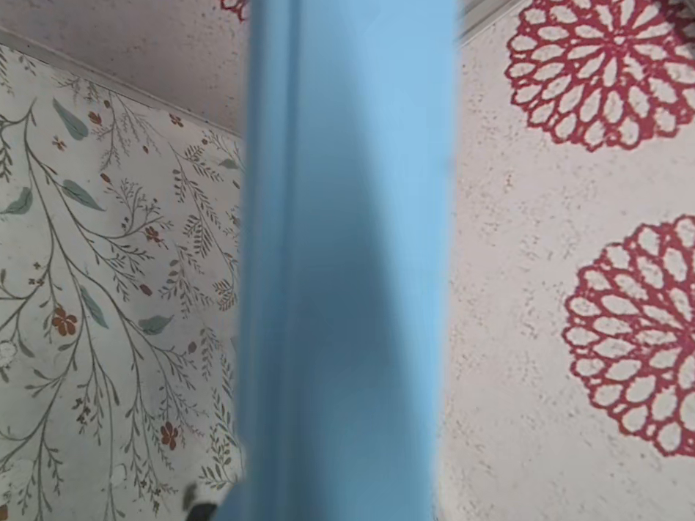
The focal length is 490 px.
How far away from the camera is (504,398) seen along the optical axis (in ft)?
1.89

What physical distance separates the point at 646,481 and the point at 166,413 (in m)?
0.46

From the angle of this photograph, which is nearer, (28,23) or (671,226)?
(28,23)

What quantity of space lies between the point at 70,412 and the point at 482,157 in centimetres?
50.7

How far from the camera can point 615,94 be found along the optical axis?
55.3 cm

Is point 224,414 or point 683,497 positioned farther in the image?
point 683,497

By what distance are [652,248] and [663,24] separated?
0.673 ft

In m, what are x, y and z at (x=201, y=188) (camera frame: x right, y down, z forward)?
(-0.132, -0.060, 0.423)

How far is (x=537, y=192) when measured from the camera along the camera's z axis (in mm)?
578

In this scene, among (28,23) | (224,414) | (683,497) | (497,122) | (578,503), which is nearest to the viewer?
(224,414)

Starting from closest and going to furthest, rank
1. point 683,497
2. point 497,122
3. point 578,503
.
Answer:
point 683,497
point 578,503
point 497,122

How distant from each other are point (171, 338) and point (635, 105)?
49.6 centimetres

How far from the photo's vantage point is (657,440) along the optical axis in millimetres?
520

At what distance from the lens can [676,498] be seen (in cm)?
51.0

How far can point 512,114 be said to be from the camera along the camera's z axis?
1.949 ft

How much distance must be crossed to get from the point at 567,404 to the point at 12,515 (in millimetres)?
510

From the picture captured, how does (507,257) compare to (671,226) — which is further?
(507,257)

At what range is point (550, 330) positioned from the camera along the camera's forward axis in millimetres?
563

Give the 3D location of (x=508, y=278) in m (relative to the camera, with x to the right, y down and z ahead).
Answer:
(0.169, 0.018, 0.584)

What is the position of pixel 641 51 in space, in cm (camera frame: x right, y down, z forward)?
(28.2, -19.4, 54.5)

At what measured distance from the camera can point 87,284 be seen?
273 millimetres

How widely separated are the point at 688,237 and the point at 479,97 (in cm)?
24.2

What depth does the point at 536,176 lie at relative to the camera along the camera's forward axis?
580 mm
